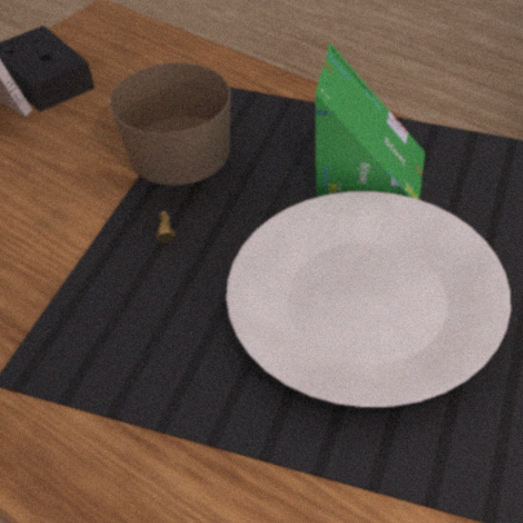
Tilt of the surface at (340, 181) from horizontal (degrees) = 90 deg
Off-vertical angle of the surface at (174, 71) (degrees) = 6 deg
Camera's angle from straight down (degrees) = 43 deg
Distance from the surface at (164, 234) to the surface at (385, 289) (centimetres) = 22 centimetres
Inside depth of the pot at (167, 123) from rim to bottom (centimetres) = 6 centimetres
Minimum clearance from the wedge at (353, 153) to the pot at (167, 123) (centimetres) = 10 centimetres
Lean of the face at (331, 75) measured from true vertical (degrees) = 40 deg
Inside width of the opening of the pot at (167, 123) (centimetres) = 12 centimetres
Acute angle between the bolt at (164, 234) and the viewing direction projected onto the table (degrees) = 5 deg
